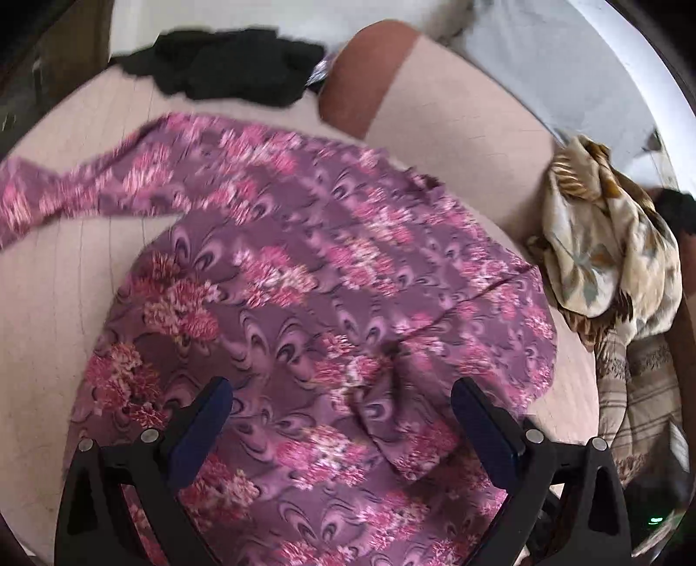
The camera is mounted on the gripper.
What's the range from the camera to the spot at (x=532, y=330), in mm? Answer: Around 302 millimeters
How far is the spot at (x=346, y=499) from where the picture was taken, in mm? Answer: Around 146 millimeters
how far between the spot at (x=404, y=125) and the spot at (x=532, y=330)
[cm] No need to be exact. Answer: Around 36 centimeters
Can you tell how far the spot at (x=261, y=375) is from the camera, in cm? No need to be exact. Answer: Around 16 centimeters
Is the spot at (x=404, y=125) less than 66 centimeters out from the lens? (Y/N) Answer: Y
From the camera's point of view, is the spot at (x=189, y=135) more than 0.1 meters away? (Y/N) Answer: Y
